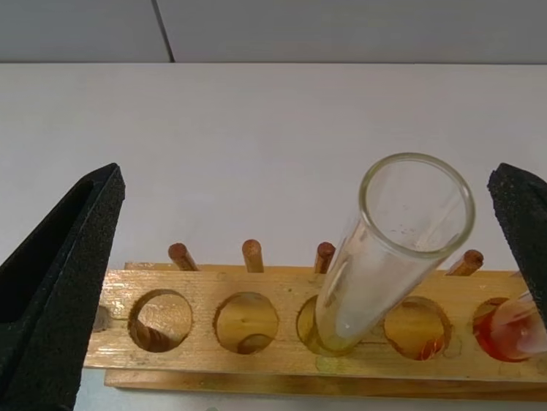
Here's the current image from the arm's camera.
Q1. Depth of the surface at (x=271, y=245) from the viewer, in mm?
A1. 280 millimetres

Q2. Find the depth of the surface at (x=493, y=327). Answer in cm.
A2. 16.3 centimetres

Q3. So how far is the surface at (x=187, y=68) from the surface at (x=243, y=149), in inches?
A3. 3.4 inches

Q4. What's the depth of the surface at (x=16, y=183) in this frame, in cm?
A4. 30.5 centimetres

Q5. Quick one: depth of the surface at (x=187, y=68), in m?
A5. 0.347 metres

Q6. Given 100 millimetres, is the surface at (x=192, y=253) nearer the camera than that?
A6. no

